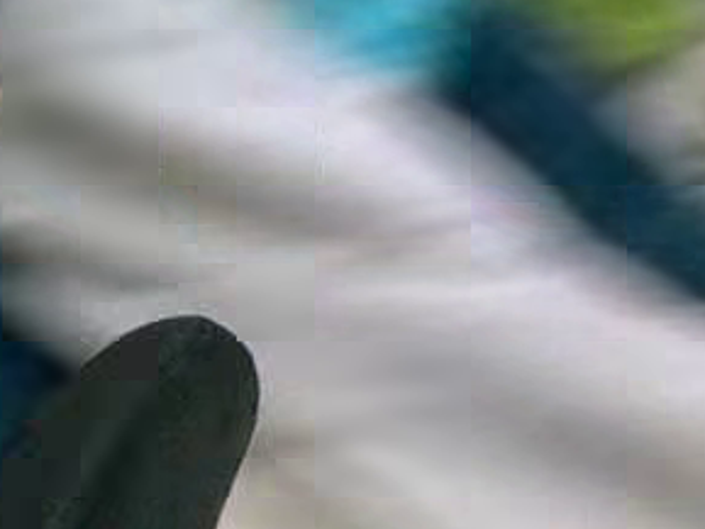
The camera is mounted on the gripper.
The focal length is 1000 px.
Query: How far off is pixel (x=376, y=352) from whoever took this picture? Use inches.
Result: 7.0 in
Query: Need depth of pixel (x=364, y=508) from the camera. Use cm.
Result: 16.8 cm
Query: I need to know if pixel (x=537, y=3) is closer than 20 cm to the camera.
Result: no
